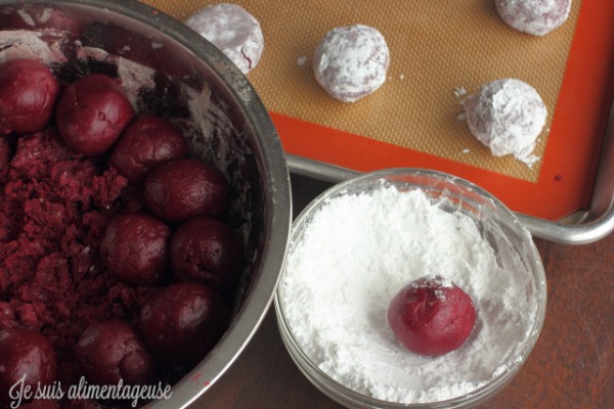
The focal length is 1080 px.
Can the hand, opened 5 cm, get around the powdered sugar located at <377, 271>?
no
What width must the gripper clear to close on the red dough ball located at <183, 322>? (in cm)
3.1
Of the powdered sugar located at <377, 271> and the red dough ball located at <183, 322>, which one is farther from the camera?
powdered sugar
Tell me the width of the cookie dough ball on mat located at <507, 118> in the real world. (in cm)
3.4
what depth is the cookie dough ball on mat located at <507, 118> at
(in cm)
49.1
